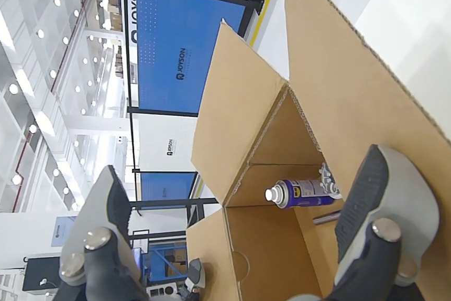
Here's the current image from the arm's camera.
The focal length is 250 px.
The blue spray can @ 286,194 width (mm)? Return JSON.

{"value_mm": 37}

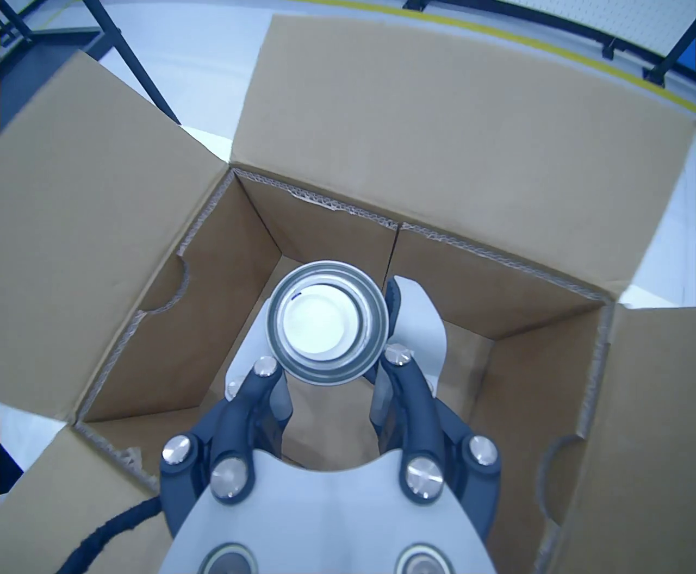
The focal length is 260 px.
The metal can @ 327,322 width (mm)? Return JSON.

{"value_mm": 43}

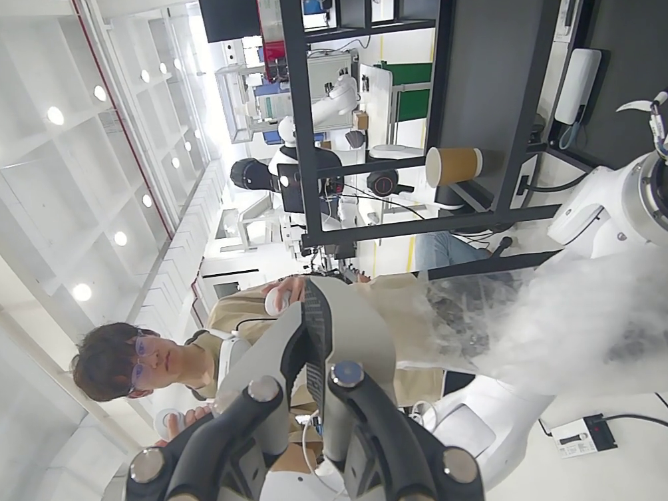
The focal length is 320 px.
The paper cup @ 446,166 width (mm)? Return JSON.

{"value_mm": 64}

